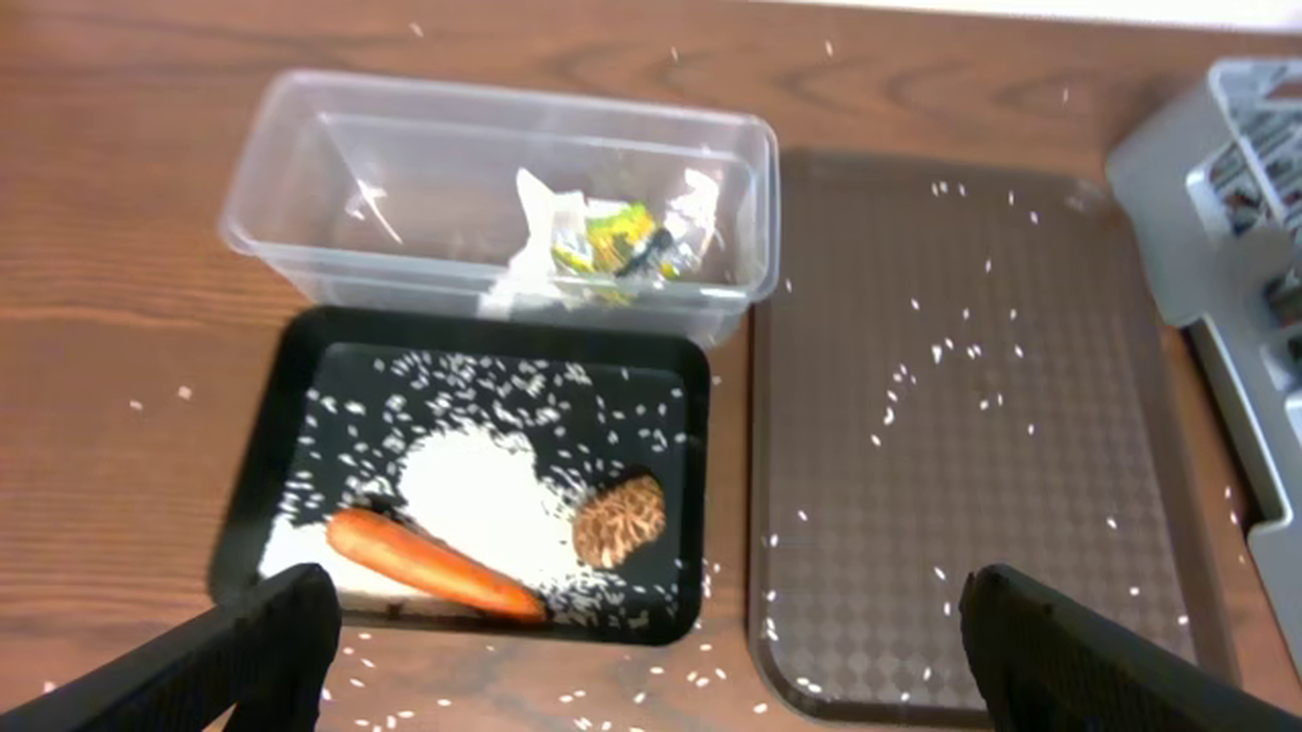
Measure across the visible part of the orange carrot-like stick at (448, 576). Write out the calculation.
Actual size ≈ 13.4 cm
Opposite edges: (331, 520), (540, 621)
Apparent size = √((540 - 331)² + (621 - 520)²) = 232 px
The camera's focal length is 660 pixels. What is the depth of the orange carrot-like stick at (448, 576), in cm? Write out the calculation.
Distance from the camera = focal length × actual size / apparent size = 660 × 13.4 / 232 = 38.1 cm
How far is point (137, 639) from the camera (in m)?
0.376
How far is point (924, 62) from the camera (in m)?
0.587
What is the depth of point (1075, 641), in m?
0.073
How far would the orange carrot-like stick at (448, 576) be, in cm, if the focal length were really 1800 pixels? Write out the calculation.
Distance from the camera = focal length × actual size / apparent size = 1800 × 13.4 / 232 = 104.0 cm
